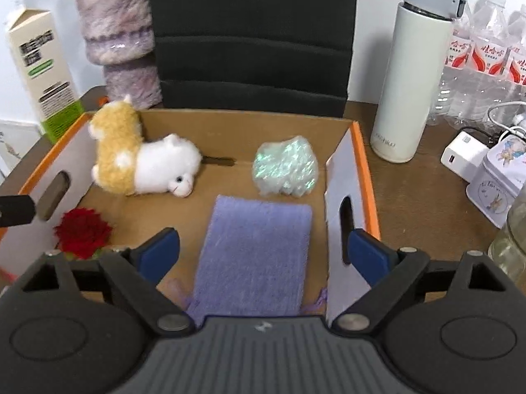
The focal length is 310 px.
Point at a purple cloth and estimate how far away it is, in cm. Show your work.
Position in the image: (253, 258)
Edges: (199, 258), (305, 270)
Span in pixels = sqrt((305 - 199)^2 + (270 - 258)^2) = 107 px
Real span ≈ 9.3 cm
Depth = focal length * real span / span in pixels = 310 * 9.3 / 107 = 26.9 cm
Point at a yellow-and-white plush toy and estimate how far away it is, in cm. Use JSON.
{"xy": [130, 165], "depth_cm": 29.2}
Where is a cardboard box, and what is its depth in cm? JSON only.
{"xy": [36, 49], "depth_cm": 31.2}
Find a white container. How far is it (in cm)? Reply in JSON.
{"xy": [505, 168], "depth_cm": 26.1}
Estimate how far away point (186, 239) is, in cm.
28.2
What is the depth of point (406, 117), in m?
0.318
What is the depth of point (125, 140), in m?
0.294
